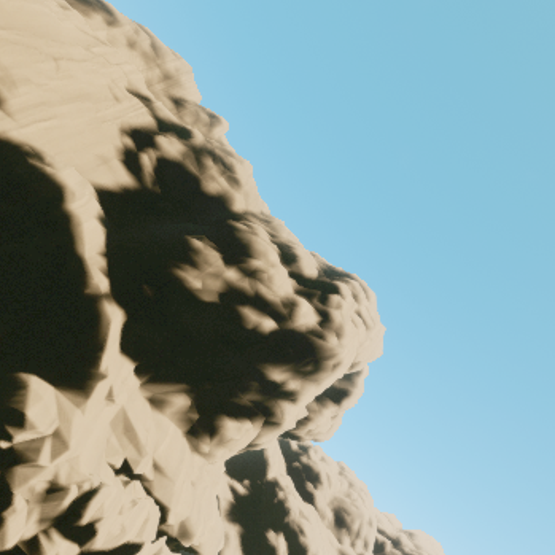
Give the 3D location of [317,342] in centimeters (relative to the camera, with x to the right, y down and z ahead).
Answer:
(221, 348, 2769)

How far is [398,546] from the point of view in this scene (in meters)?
66.2

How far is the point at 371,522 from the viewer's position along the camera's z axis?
5517cm

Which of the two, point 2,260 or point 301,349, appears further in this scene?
point 301,349

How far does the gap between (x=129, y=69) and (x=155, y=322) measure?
19.3 metres

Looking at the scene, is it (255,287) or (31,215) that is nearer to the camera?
(31,215)

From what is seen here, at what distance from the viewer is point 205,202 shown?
32.8 metres

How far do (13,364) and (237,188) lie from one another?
19016 millimetres

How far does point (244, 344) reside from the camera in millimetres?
25734

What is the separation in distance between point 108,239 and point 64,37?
12878mm

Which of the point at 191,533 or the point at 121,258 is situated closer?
the point at 191,533

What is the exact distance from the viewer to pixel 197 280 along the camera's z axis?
24762 mm

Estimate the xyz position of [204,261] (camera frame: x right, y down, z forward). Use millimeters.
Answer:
(-3536, -838, 25459)

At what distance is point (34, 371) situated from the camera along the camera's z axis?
1948cm

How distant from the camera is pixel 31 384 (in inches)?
737

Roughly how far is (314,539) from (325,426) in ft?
47.0

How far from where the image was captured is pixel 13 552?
16317mm

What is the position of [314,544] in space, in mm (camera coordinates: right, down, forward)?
(3172, 22231, 43367)

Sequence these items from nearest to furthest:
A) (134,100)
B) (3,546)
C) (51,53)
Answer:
1. (3,546)
2. (51,53)
3. (134,100)

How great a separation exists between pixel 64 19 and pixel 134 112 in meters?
6.09

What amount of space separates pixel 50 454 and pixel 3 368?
3792 mm

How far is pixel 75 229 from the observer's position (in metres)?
21.7

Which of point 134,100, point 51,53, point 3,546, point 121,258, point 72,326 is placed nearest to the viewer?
point 3,546
